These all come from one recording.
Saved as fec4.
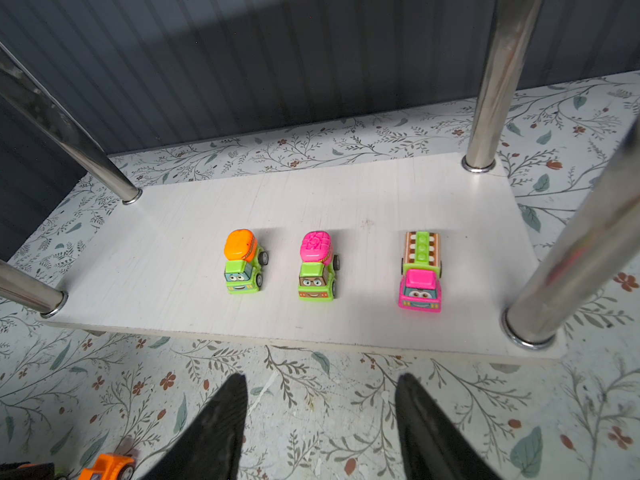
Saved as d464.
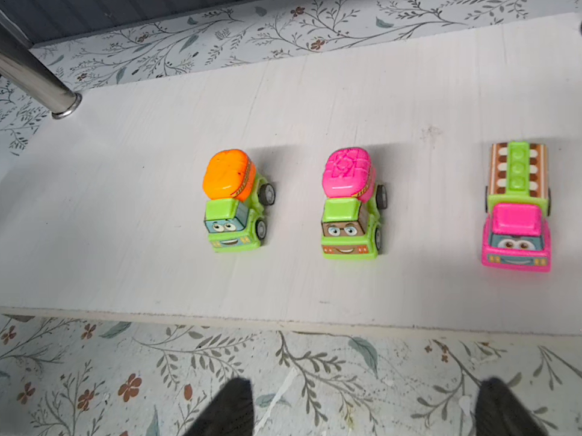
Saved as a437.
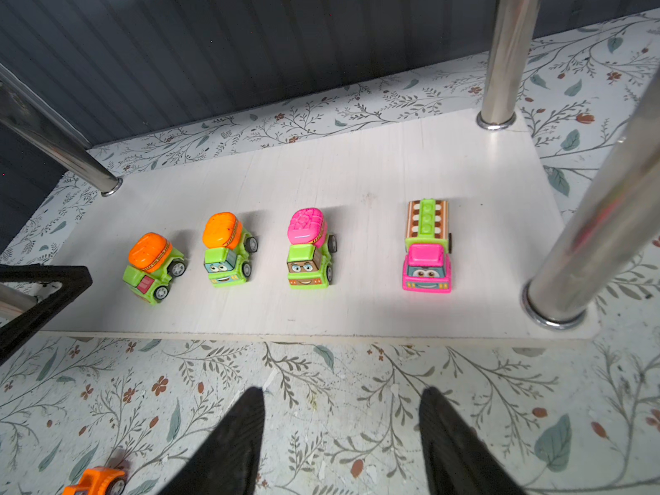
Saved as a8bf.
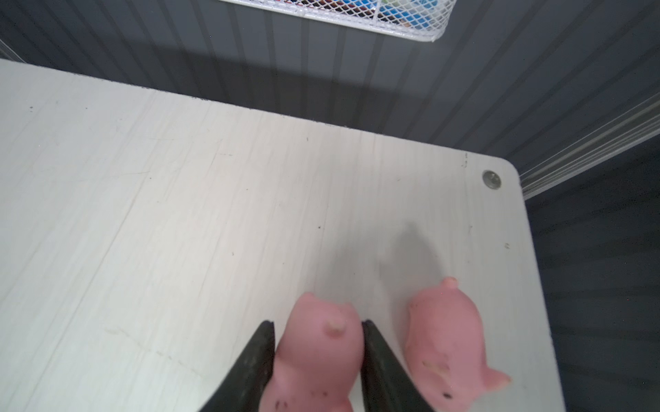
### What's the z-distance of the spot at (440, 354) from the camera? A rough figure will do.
Approximately 9 cm.

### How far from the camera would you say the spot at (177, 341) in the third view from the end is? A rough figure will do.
Around 32 cm.

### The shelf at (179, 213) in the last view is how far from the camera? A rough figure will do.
Looks like 13 cm.

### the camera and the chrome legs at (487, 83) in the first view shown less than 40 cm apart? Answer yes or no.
Yes.

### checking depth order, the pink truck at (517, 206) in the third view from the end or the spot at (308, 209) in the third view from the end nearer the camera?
The pink truck at (517, 206) in the third view from the end sits closer.

